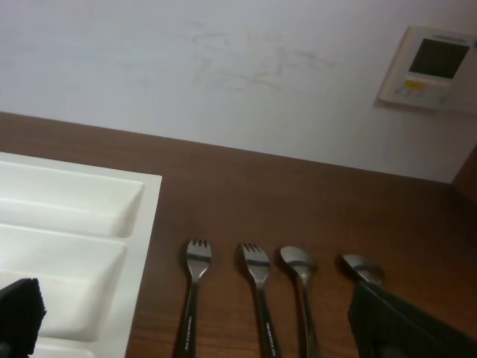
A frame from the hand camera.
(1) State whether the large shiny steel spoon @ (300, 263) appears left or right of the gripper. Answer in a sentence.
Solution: That's right.
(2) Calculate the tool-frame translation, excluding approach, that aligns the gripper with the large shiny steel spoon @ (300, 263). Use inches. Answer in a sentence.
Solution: Shift 4.7 in to the right and 6.6 in down.
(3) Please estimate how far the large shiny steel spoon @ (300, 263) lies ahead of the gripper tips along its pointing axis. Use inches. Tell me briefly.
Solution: The large shiny steel spoon @ (300, 263): 8.7 in.
